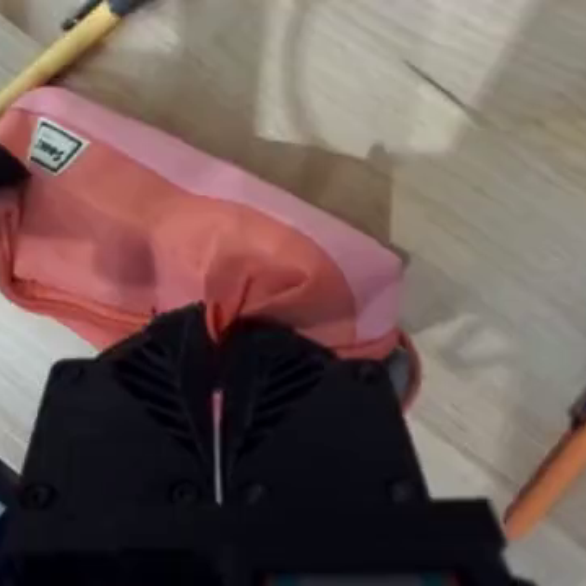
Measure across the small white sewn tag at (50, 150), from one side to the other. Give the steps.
Actual size ≈ 1.8 cm
Edges: (42, 165), (64, 129)
Size in the image = √((64 - 42)² + (165 - 129)²) = 42 px
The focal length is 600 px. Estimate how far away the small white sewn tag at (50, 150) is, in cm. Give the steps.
Distance = focal length × actual size / size in the image = 600 × 1.8 / 42 = 25.7 cm
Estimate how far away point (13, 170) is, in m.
0.246
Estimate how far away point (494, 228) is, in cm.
24.3
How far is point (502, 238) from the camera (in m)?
0.244
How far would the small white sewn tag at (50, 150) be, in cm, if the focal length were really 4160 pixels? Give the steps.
Distance = focal length × actual size / size in the image = 4160 × 1.8 / 42 = 178.3 cm
